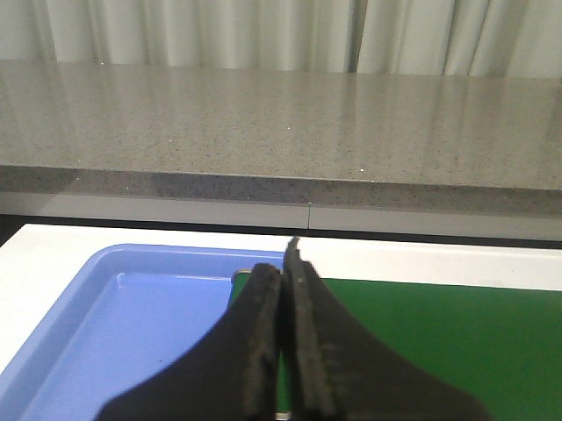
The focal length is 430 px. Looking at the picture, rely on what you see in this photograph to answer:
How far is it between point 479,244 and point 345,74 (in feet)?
2.063

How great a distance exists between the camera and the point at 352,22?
1.068 metres

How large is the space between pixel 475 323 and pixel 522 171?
30.7 centimetres

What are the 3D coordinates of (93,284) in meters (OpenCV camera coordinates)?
(-0.211, 0.105, 0.487)

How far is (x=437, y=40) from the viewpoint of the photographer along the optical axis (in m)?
1.064

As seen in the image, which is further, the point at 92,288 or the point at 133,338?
the point at 92,288

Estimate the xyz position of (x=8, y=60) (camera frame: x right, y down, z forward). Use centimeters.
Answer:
(-72.6, -34.6, 115.2)

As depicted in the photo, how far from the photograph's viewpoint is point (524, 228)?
598mm

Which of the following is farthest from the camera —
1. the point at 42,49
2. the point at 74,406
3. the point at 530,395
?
the point at 42,49

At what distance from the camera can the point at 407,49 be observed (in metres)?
1.090

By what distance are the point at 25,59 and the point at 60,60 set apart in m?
0.121

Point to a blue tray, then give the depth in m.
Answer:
(133, 325), 0.455 m

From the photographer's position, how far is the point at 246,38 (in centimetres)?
110.5

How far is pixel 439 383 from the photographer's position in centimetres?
6.2

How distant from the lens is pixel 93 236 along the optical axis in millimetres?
598

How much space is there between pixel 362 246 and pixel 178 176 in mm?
270

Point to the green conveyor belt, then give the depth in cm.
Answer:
[439, 343], 36.1 cm

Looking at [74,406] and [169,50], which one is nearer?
[74,406]

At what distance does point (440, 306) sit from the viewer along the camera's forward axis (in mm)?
398
